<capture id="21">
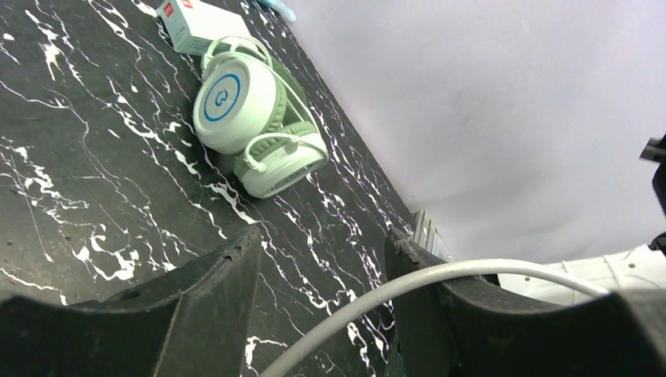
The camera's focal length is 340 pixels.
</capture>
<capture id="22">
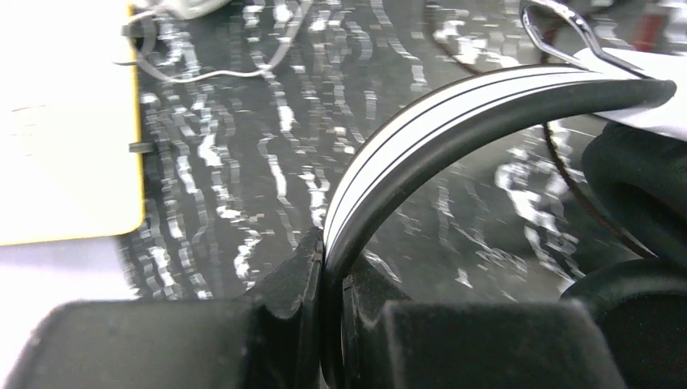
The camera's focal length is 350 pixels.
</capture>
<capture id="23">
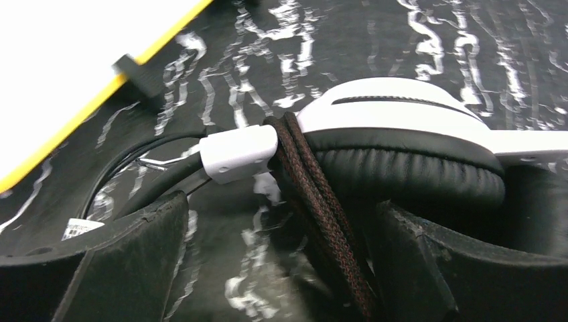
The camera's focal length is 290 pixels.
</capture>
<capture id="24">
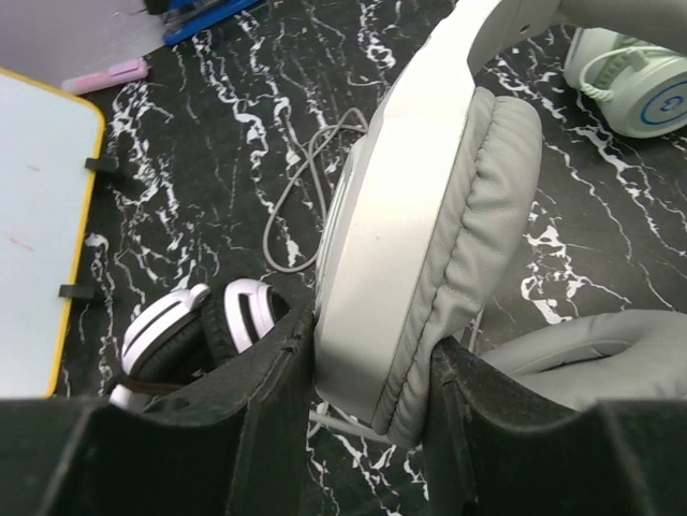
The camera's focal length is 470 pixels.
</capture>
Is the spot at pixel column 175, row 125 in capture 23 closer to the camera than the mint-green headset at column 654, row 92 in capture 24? yes
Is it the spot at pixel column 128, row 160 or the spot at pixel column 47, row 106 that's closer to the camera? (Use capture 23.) spot at pixel column 47, row 106
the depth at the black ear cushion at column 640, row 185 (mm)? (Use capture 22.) 118
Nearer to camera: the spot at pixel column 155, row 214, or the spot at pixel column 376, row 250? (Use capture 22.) spot at pixel column 376, row 250
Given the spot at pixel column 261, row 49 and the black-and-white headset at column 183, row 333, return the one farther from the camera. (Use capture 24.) spot at pixel column 261, row 49
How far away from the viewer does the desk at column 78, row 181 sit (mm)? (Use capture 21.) 251
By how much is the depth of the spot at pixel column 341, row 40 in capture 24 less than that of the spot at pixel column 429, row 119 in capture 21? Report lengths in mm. 143
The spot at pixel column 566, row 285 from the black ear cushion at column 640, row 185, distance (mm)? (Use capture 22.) 196
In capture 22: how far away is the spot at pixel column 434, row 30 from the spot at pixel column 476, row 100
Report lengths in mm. 250
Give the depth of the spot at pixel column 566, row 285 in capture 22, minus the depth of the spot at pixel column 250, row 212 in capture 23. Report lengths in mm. 95
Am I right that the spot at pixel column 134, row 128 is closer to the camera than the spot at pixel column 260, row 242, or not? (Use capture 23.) no
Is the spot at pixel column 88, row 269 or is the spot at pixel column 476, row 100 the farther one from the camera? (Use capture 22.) spot at pixel column 88, row 269
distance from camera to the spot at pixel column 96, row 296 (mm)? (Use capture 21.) 230
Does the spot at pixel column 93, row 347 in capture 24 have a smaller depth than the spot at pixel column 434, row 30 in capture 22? no
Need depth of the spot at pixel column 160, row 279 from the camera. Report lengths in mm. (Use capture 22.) 522
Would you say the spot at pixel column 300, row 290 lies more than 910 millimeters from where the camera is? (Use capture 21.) no
